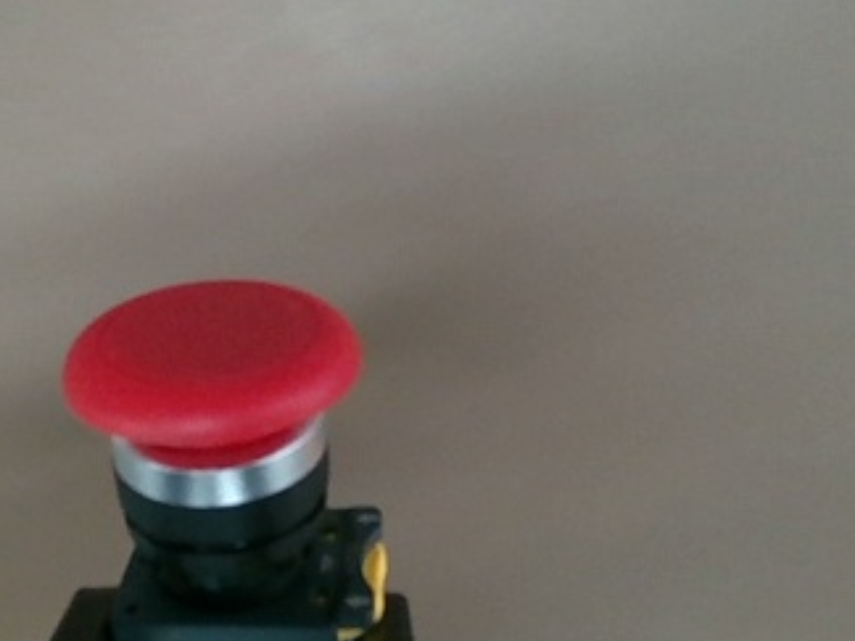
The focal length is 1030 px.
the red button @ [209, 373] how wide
Somewhere near 0.038m.
